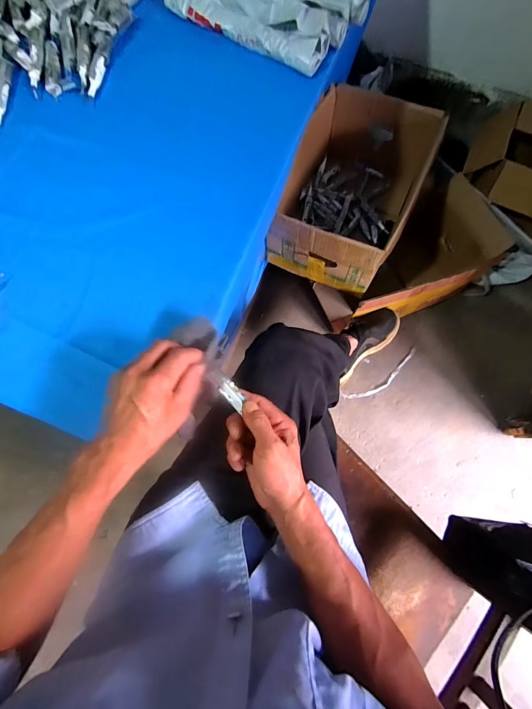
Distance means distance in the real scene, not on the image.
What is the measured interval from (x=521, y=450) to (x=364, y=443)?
0.444 meters

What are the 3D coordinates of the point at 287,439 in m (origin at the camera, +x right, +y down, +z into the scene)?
(0.024, 0.097, 0.367)

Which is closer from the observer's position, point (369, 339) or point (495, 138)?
point (369, 339)

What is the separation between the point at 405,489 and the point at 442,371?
38.0cm

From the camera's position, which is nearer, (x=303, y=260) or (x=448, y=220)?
(x=303, y=260)

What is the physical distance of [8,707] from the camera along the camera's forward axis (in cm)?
22.7

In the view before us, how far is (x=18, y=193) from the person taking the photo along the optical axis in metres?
0.457

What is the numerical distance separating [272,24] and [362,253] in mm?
392

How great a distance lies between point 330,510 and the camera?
445mm

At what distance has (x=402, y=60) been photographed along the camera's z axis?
0.927m

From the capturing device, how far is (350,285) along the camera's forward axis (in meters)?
0.803

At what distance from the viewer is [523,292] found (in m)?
1.057

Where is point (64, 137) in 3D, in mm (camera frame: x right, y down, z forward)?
(-300, -322, 480)

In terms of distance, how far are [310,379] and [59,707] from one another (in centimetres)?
35.6

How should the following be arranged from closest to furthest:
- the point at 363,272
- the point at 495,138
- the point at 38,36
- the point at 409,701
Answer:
the point at 409,701
the point at 38,36
the point at 363,272
the point at 495,138

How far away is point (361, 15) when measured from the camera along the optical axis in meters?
0.506

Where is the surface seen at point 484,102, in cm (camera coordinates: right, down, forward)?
(64.0, -74.1, 95.0)

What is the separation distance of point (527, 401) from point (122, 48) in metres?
1.319

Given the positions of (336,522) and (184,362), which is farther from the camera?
(336,522)

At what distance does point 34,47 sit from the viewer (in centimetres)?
48.8

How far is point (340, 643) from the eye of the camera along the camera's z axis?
0.308m

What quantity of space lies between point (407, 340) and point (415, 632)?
76.2cm

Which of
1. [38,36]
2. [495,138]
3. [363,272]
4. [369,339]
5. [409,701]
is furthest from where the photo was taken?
[495,138]
